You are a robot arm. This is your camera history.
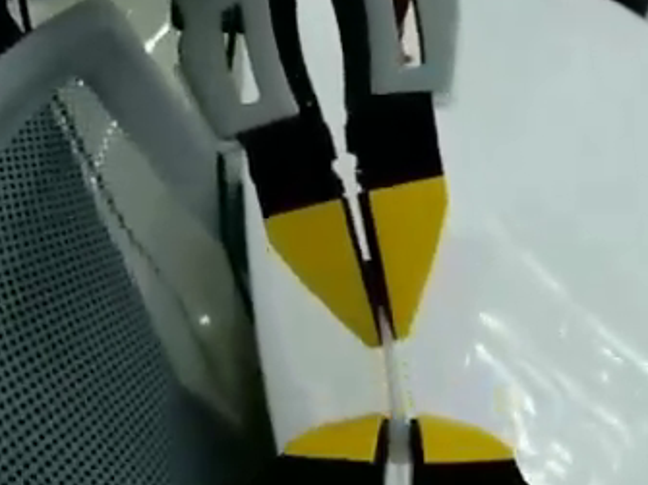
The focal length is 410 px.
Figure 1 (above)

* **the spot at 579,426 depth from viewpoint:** 0.17 m
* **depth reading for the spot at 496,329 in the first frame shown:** 0.22 m
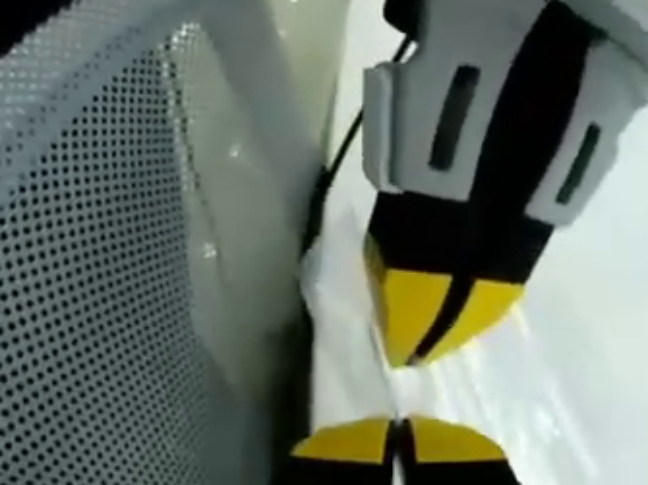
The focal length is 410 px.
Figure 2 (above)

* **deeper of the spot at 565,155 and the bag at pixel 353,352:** the bag at pixel 353,352
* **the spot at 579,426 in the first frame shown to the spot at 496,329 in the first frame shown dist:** 0.08 m
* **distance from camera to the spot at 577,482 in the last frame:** 0.18 m
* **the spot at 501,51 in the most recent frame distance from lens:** 0.08 m
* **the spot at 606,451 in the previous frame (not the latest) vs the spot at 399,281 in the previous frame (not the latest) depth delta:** 0.05 m
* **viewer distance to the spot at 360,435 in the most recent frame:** 0.09 m
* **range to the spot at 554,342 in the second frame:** 0.23 m
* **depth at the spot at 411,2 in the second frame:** 0.08 m
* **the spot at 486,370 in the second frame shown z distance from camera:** 0.22 m
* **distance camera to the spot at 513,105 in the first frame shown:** 0.38 m
